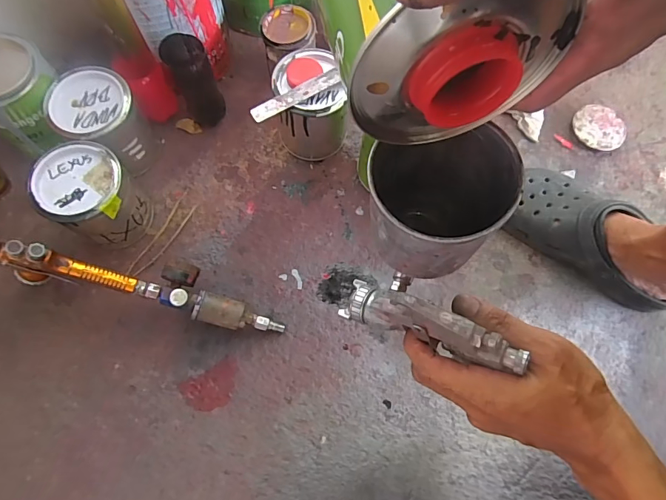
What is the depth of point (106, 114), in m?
0.514
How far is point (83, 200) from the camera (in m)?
0.481
